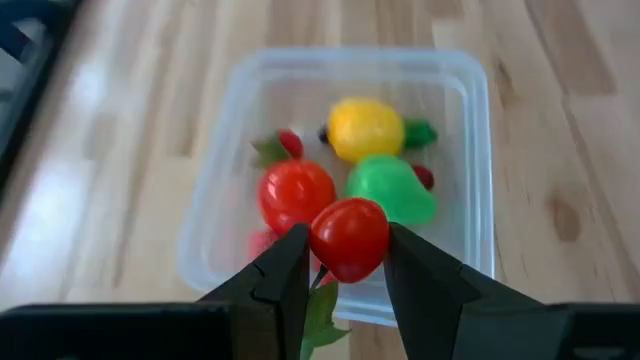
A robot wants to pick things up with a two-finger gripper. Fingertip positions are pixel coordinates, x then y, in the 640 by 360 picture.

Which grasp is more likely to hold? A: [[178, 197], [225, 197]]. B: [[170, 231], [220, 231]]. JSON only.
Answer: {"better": "A", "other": "misses"}

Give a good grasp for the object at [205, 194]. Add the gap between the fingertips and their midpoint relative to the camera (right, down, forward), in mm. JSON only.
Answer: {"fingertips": [[179, 196], [225, 199]], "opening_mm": 43, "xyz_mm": [-101, 13, 271]}

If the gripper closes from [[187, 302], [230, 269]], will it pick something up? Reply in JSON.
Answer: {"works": true}

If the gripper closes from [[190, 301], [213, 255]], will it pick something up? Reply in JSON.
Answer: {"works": true}

